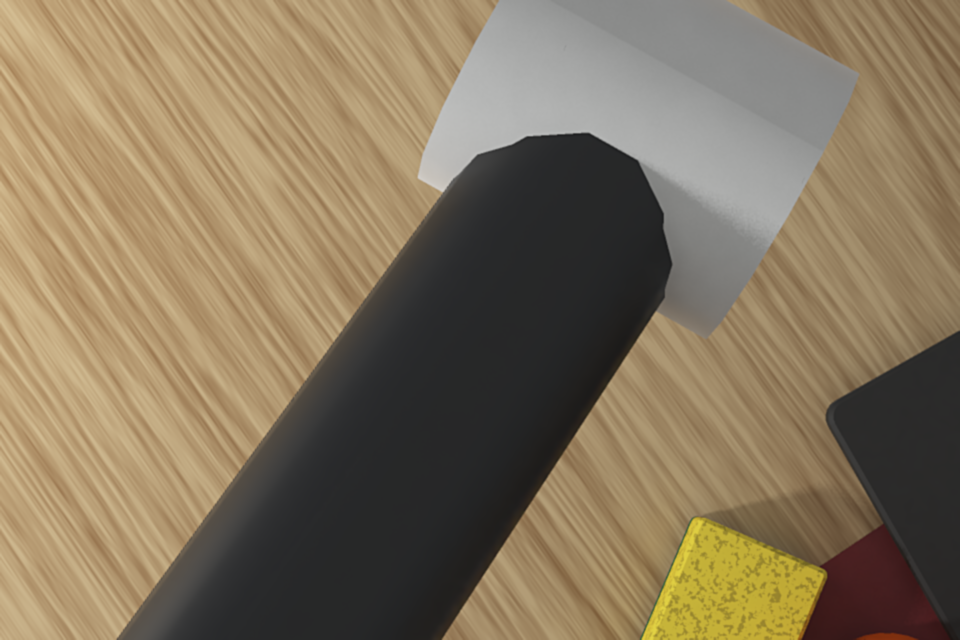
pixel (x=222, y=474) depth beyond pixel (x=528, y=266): 0.468 m.
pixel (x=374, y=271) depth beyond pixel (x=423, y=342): 0.486 m.
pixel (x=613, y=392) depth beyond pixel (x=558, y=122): 0.455 m.
